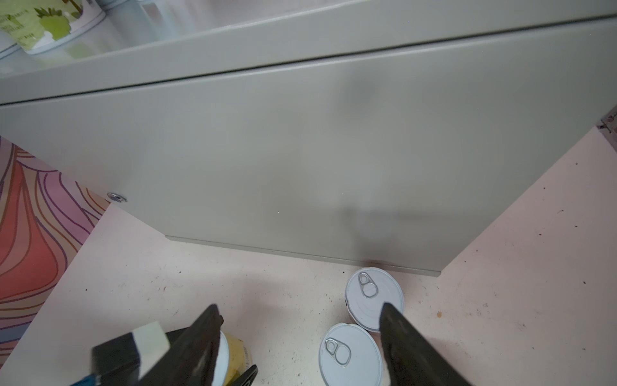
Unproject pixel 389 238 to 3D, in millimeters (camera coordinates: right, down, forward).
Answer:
(115, 53, 264)

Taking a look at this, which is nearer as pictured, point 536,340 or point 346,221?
point 346,221

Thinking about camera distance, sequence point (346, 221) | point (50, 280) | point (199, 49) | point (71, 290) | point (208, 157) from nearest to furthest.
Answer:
point (199, 49), point (208, 157), point (346, 221), point (71, 290), point (50, 280)

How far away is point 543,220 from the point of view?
1.124 ft

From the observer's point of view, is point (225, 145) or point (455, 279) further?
point (455, 279)

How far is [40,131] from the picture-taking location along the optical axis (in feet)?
0.744

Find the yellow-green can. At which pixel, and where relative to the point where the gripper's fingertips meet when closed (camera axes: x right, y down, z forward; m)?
(49,23), offset (-0.197, -0.179, 0.080)

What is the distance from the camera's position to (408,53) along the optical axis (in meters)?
0.101

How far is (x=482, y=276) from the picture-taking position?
322 millimetres

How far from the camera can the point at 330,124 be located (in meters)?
0.143

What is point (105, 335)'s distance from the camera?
0.411m

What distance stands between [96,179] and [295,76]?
1.107ft

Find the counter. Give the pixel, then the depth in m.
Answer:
(283, 283), 0.384 m

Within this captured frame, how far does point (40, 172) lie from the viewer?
1.732 feet

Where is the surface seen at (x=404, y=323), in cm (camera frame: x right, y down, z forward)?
(3.9, 4.4, 7.7)

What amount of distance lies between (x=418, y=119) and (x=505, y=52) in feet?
0.137

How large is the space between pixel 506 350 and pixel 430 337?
0.280 ft

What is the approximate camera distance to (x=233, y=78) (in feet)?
0.426

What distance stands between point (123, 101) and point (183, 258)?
37.2cm
